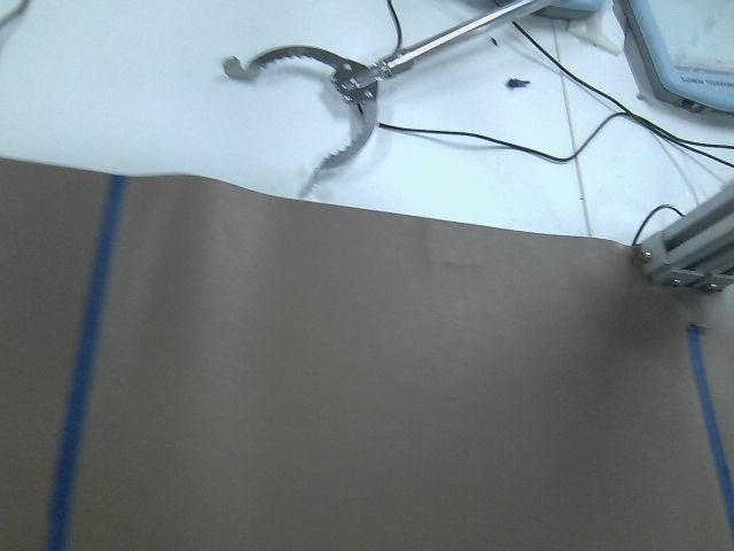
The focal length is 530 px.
The spot at pixel 349,40 is how far from the camera in cm? No need to be exact. Answer in JSON. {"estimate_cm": 57}
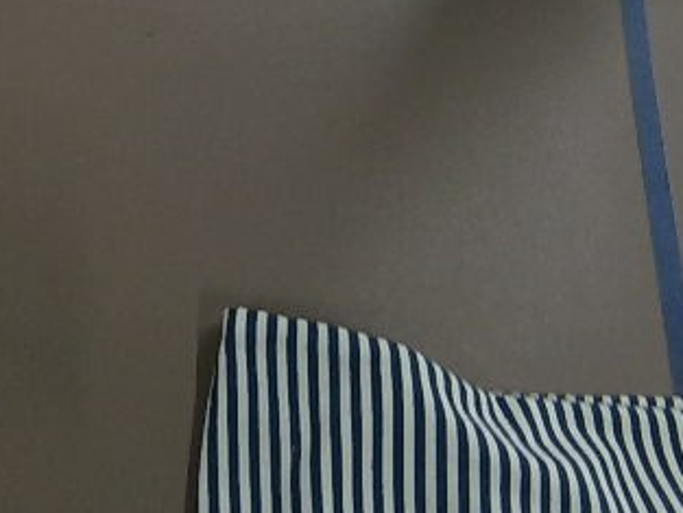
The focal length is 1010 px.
The spot at pixel 385,118 is how far from the camera in cm? No need to be exact. Answer in JSON. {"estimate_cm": 36}
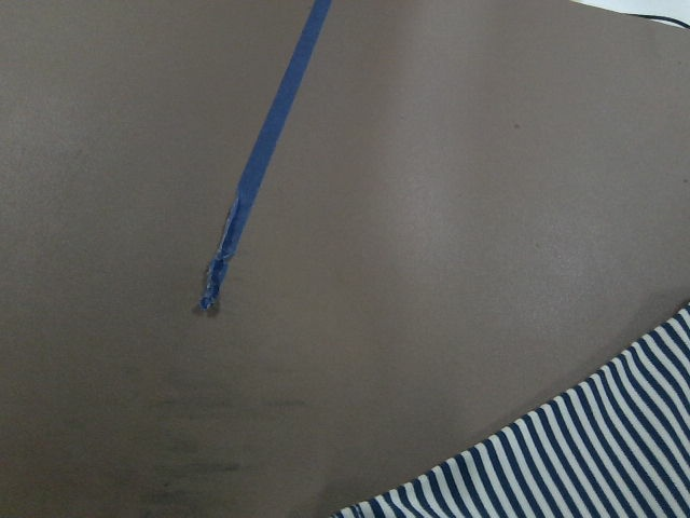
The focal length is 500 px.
The spot at pixel 437,344 is how far from the camera in cm? No need to be exact. Answer in JSON. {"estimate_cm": 21}
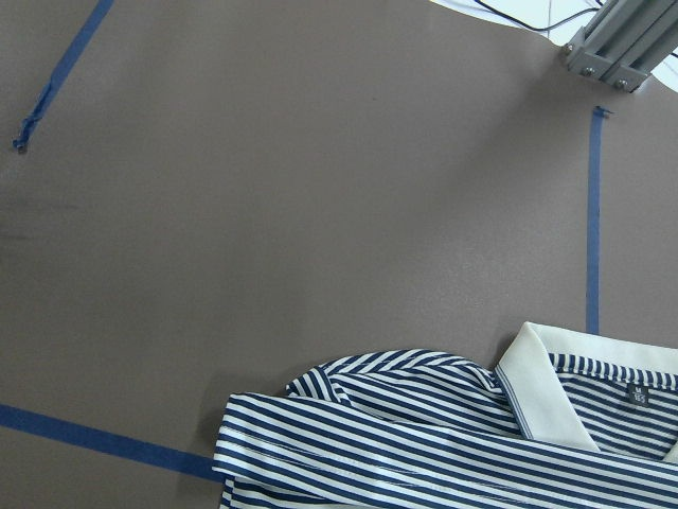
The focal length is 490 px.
The spot at pixel 540,310 is how far from the camera in cm? No need to be exact. Answer in JSON. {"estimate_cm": 34}
